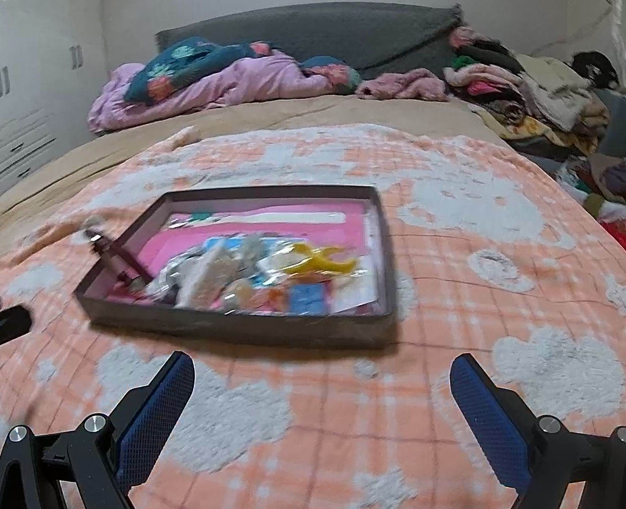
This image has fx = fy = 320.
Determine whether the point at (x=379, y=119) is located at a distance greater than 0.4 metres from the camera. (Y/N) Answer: Y
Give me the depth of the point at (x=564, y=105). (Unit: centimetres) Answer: 106.6 centimetres
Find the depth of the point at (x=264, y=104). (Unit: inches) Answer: 51.9 inches
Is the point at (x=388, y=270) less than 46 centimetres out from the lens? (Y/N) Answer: Y
